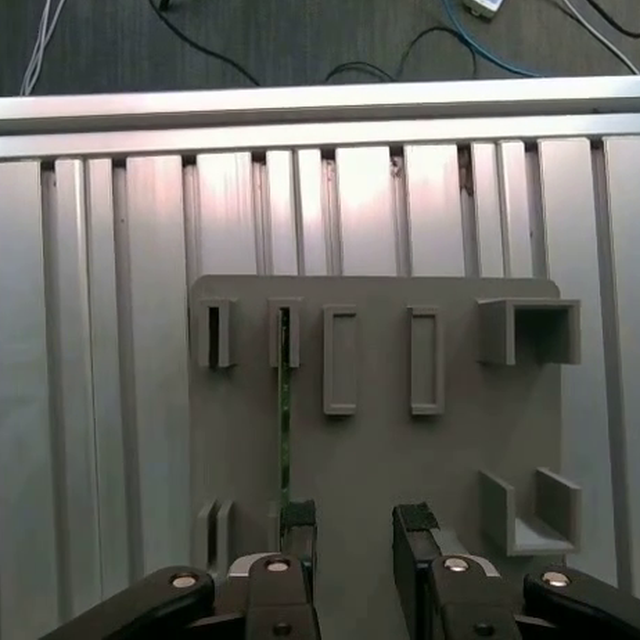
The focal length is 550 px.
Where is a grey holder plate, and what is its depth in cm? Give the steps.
Pixel: (425, 377)
Endpoints: (191, 457), (558, 457)
Size in pixels = 558 - 191 = 367 px
Physical size ≈ 20.4 cm
Depth = focal length × physical size / size in pixels = 550 × 20.4 / 367 = 30.6 cm
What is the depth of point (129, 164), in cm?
31.1
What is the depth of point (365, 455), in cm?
30.3
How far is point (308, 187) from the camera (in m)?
0.31
